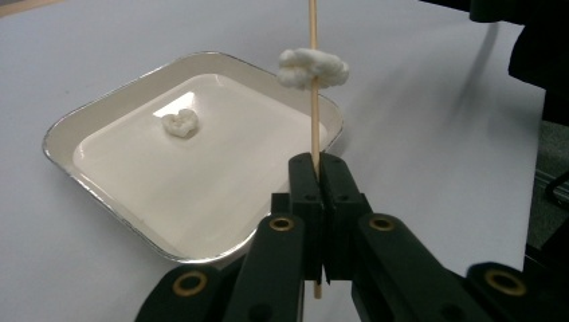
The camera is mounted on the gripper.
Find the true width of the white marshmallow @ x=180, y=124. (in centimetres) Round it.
Around 2 centimetres.
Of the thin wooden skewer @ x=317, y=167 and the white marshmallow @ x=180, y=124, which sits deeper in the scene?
The white marshmallow.
